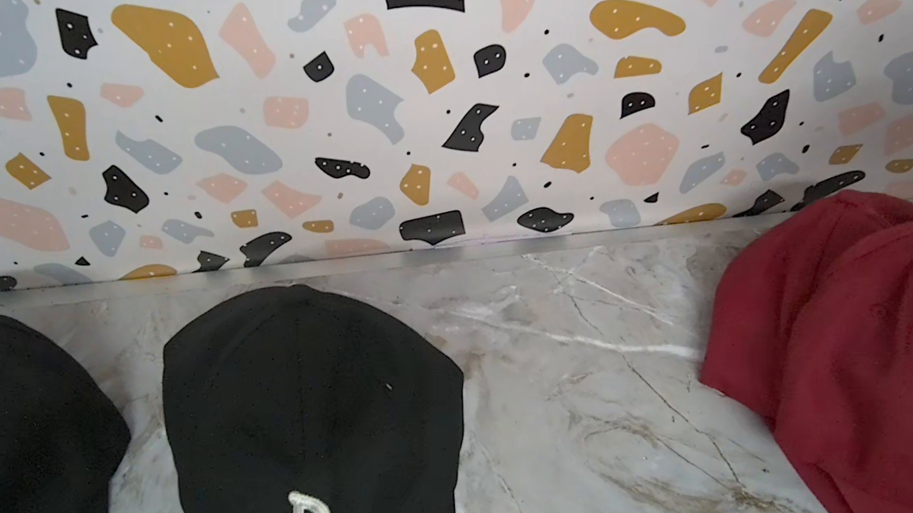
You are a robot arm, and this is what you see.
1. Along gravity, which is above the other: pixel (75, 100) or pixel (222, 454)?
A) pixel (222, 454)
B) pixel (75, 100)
B)
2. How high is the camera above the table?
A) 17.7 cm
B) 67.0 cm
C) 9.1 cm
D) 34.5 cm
D)
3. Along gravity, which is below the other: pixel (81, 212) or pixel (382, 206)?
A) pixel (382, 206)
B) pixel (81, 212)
A)
